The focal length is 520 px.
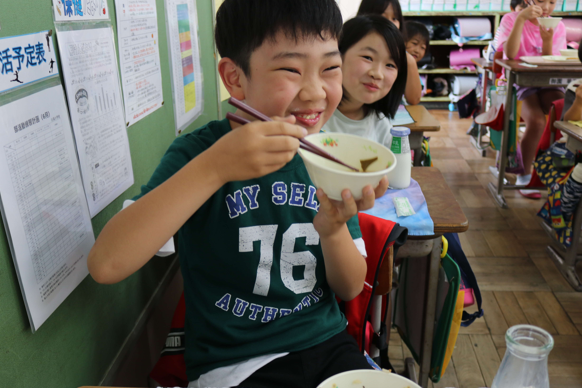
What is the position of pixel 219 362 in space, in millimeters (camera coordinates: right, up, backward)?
(-142, -332, -1013)

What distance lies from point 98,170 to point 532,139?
12.6 ft

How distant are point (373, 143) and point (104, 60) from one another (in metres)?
0.64

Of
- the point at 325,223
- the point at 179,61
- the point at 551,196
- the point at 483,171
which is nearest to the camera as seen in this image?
the point at 325,223

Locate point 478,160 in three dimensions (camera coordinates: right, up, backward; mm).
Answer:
(1711, 307, -4763)

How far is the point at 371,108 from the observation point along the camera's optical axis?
7.00 ft

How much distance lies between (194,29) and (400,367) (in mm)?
1531

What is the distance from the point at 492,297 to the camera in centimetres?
256

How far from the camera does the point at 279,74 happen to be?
96 cm

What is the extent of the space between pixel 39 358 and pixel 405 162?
3.96ft

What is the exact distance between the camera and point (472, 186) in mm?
4108

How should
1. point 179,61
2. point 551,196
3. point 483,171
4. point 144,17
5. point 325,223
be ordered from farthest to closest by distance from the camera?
1. point 483,171
2. point 551,196
3. point 179,61
4. point 144,17
5. point 325,223

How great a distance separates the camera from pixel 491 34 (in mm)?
6317

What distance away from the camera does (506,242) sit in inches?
124

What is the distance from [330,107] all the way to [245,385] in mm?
565

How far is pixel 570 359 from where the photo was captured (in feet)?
6.83

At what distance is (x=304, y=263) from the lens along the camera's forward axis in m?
1.07

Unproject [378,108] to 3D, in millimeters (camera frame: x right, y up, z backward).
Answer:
(359, 349, -2132)

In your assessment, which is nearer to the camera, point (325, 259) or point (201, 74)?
point (325, 259)

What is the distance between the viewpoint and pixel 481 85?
513 centimetres

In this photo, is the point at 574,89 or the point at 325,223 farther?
the point at 574,89

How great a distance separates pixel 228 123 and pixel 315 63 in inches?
9.3

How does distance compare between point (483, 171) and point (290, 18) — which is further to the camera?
point (483, 171)
